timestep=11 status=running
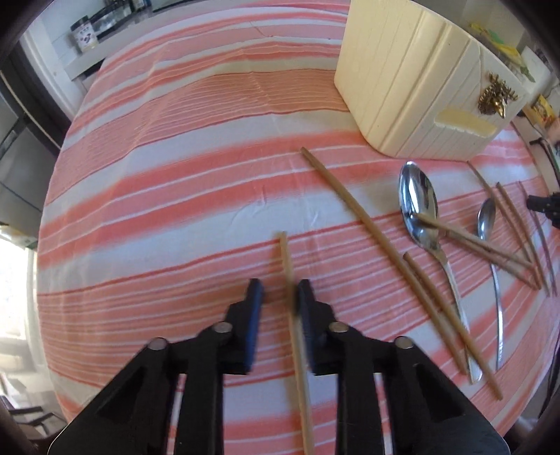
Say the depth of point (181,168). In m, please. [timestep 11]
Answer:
0.148 meters
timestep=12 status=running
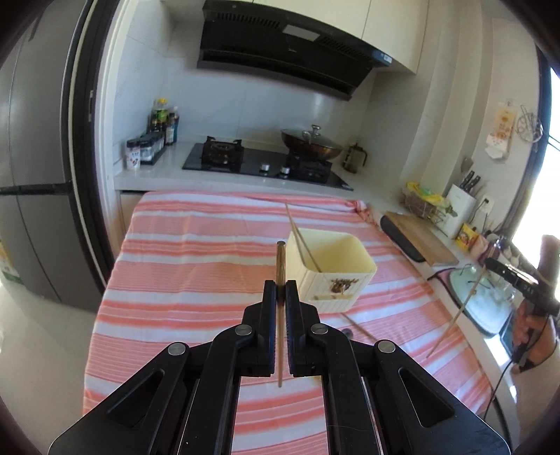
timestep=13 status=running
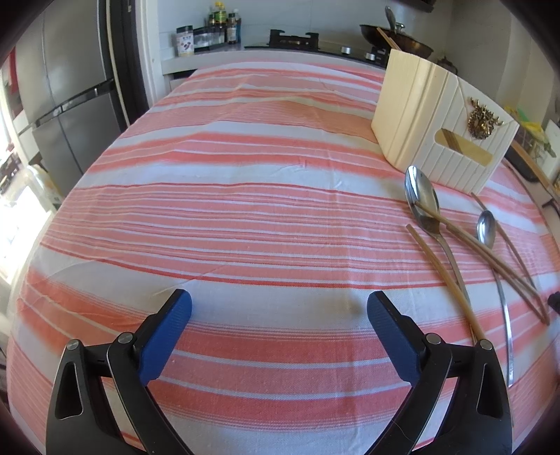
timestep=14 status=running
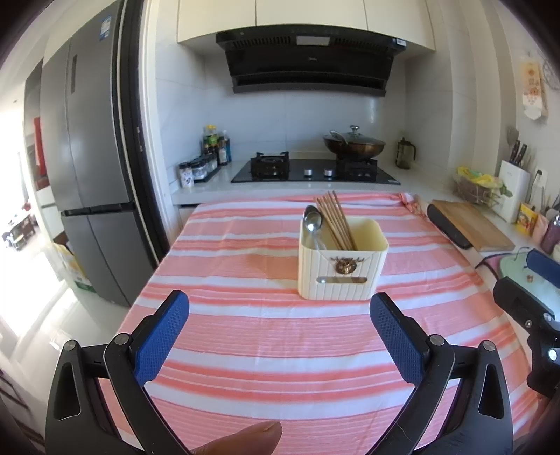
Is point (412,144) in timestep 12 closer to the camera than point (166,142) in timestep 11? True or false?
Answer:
false
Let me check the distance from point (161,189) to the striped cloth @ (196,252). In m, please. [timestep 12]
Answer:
0.331 meters
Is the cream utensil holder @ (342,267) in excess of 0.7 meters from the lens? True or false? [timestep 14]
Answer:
false
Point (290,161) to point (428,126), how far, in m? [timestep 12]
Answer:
0.791 meters
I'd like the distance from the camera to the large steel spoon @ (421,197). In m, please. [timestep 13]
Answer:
0.158 meters
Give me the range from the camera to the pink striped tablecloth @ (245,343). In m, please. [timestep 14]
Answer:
0.335 meters
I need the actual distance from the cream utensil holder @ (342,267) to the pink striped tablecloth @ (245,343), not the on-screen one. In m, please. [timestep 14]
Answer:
0.215 meters
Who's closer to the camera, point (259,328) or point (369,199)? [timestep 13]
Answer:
point (259,328)
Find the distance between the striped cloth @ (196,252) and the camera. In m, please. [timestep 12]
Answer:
0.488 meters
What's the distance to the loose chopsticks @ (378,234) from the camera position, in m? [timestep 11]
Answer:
0.133 meters
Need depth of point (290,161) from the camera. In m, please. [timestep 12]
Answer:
1.084 meters
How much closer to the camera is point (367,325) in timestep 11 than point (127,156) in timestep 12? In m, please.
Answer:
0.497 meters
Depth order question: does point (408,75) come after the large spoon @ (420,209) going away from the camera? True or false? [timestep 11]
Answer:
false
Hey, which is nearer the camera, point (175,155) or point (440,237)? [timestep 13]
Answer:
point (440,237)
